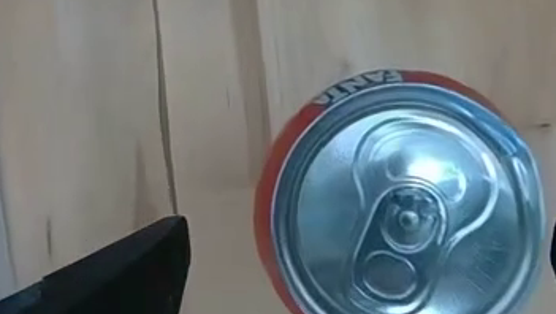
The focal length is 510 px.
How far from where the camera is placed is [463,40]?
21.7 centimetres

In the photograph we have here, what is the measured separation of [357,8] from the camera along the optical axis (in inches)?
8.70

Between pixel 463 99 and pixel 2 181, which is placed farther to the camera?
pixel 2 181

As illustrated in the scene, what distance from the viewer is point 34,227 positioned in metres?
0.231

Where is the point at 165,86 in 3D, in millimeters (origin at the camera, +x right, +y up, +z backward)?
(-48, 31, -228)

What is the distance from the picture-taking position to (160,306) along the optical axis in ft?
0.310

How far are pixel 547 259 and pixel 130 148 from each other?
0.608 ft

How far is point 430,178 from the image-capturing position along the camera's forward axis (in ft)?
0.323

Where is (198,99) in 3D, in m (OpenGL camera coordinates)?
(-0.034, 0.025, -0.226)

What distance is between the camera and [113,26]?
230 mm

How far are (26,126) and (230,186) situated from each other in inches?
3.65

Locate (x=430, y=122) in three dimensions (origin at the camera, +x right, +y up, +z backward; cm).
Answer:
(3.0, 0.7, -9.8)

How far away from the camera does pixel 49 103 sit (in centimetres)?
23.2

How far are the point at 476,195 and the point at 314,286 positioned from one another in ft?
0.119

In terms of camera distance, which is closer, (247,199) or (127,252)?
(127,252)

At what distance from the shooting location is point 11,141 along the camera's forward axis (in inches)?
9.17

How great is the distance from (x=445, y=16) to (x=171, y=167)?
0.136 metres

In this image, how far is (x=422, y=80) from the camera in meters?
0.100

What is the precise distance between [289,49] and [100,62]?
0.270 feet
